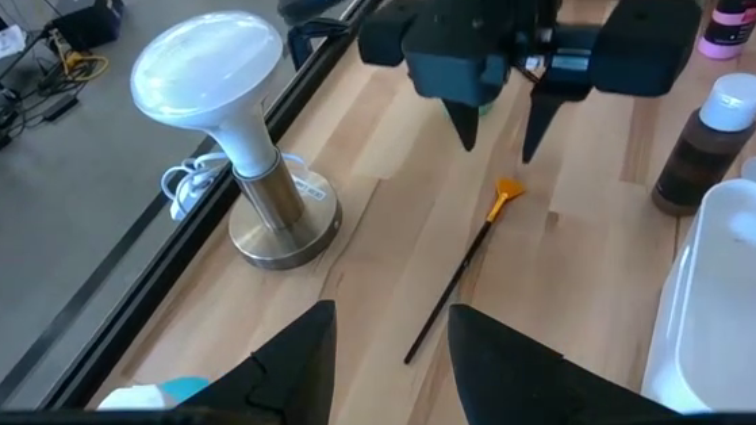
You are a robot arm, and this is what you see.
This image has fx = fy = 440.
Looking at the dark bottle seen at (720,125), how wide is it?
Maybe 3.4 centimetres.

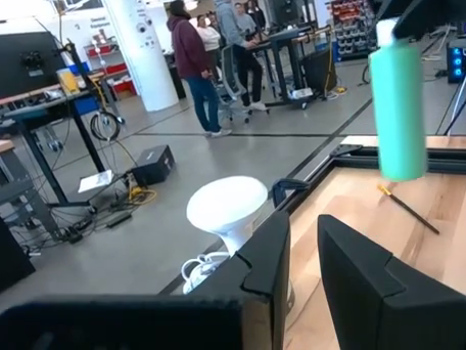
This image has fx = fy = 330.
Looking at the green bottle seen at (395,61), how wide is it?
Maybe 4.9 centimetres.

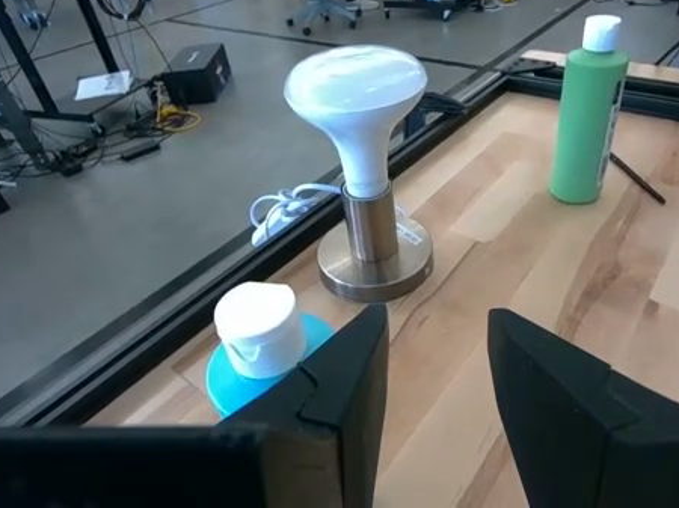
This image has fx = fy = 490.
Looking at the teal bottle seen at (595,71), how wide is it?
Maybe 4.7 centimetres.

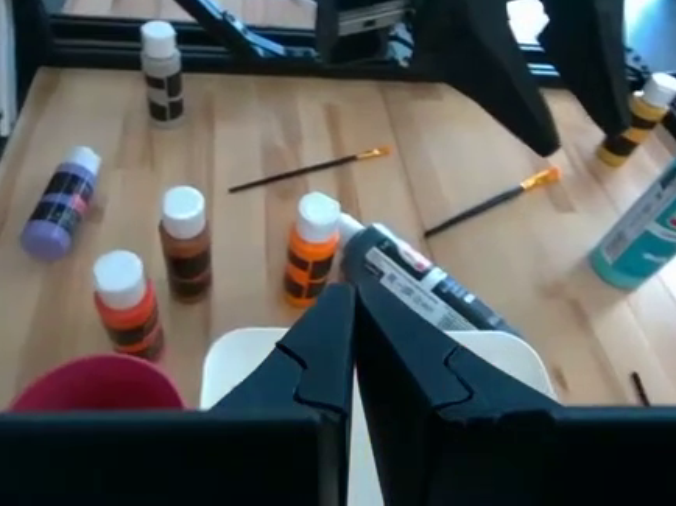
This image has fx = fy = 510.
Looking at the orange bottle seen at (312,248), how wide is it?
Maybe 3.2 centimetres.

